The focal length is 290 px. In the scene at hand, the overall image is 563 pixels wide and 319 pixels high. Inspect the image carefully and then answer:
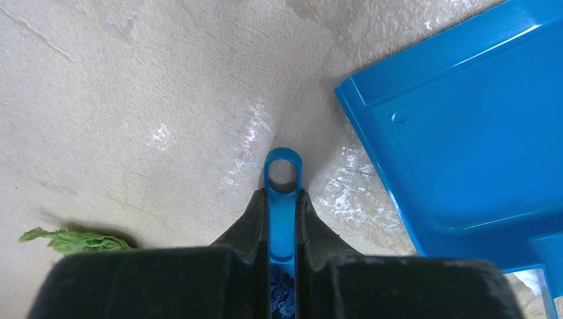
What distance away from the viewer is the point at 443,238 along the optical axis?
0.147m

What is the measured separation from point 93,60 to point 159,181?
6.5cm

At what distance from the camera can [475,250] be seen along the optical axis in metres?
0.141

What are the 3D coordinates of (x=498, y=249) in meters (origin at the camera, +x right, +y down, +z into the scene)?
(0.102, 0.042, 0.138)

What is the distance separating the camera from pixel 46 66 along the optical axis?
12.5cm

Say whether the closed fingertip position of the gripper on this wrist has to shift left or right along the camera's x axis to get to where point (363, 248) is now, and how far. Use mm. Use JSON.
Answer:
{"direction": "right", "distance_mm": 47}

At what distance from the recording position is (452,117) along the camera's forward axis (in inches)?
4.55

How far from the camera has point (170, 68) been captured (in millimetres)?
120

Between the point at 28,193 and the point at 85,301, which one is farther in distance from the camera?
the point at 28,193

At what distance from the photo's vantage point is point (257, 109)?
0.127m

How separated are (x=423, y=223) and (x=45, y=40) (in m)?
0.189

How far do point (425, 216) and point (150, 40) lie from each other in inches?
5.87

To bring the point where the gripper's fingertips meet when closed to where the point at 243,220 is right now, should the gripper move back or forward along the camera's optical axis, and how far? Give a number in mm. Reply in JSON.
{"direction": "back", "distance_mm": 44}

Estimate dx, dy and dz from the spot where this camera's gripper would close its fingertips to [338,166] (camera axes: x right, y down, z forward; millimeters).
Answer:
(27, -25, -9)

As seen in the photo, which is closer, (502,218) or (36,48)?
(36,48)

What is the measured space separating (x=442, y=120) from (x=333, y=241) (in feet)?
0.230

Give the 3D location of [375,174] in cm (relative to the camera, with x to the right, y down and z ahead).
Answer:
(4.3, 0.5, 14.0)

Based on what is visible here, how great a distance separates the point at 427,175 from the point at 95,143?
163mm

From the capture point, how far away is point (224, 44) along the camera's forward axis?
0.370 feet

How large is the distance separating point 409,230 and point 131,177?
0.480 ft

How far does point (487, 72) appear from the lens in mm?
105

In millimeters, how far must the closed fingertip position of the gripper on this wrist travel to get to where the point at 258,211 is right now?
35

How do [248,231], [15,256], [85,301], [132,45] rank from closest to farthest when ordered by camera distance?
[85,301] < [248,231] < [132,45] < [15,256]

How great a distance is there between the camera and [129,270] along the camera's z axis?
0.033m

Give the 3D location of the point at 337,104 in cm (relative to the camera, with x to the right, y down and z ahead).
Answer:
(2.1, -2.5, 12.2)

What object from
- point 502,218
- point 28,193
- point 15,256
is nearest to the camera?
point 502,218

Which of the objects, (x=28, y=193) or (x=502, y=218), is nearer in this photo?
(x=502, y=218)
